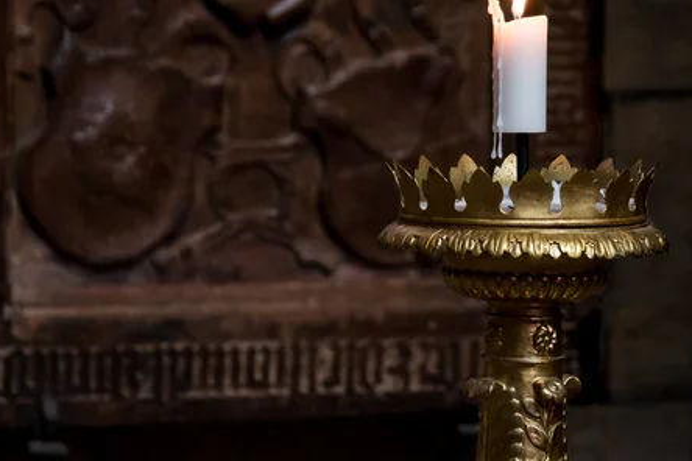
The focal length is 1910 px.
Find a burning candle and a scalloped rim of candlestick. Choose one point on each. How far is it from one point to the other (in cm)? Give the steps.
Burning candle: at (518, 66), depth ≈ 132.7 cm
Scalloped rim of candlestick: at (526, 211), depth ≈ 129.2 cm
Gap across the image ≈ 10.0 cm
Depth gap = 132.7 − 129.2 = 3.5 cm
Distance = √(gap across the image² + depth gap²) = √(10.0² + 3.5²) = 10.6 cm
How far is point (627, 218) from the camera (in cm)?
131.0
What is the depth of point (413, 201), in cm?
134.3
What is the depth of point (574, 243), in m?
1.283
